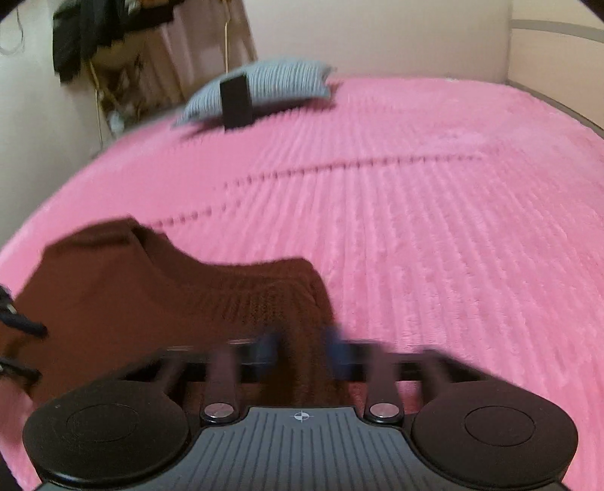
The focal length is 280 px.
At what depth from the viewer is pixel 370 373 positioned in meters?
0.074

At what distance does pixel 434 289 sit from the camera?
183 mm

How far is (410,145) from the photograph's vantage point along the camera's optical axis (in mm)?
363

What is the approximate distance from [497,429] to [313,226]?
234 mm

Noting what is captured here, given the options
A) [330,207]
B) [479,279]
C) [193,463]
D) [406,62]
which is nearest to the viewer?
[193,463]

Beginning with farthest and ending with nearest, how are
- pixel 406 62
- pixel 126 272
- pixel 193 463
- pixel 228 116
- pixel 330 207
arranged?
pixel 406 62 → pixel 228 116 → pixel 330 207 → pixel 126 272 → pixel 193 463

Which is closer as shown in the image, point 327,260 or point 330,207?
point 327,260

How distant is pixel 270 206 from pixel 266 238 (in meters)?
0.057

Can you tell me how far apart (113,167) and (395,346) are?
3.152 feet

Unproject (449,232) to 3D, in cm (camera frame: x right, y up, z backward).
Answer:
(12.6, 2.6, -22.0)

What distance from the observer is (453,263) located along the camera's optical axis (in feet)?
0.640

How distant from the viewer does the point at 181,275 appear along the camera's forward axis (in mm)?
207

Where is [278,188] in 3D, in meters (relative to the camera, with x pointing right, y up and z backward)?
(-0.031, 0.090, -0.335)

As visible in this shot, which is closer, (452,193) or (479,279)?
(479,279)

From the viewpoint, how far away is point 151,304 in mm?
189

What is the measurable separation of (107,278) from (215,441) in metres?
0.248

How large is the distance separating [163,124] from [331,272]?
4.117 ft

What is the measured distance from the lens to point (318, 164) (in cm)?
35.9

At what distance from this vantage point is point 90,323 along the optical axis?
0.610 ft

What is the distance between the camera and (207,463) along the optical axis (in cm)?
4.1

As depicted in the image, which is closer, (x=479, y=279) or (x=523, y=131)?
(x=479, y=279)

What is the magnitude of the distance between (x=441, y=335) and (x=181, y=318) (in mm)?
172

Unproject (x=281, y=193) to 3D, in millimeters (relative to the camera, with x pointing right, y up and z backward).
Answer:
(-27, 82, -325)
